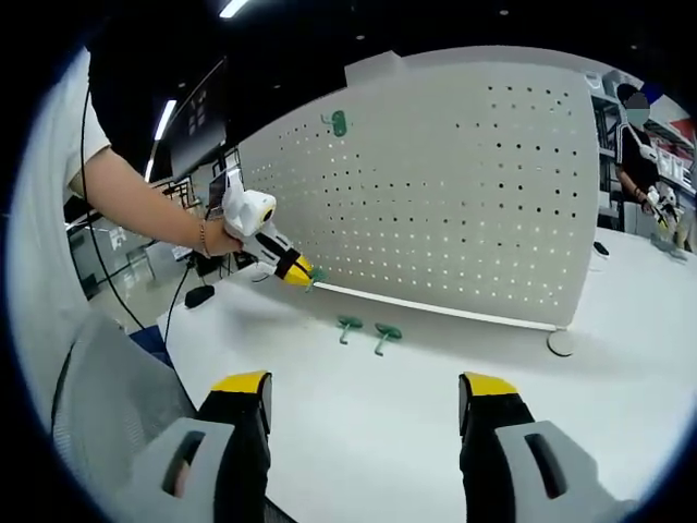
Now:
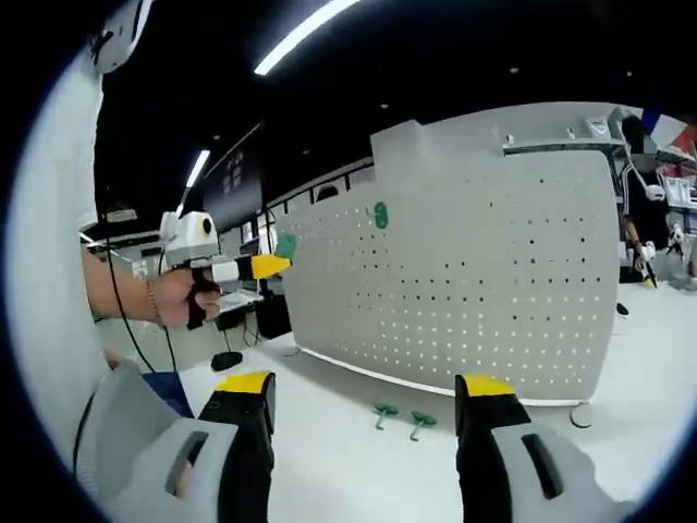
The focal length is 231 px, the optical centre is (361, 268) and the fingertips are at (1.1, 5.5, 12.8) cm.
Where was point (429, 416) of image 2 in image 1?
[394, 329]
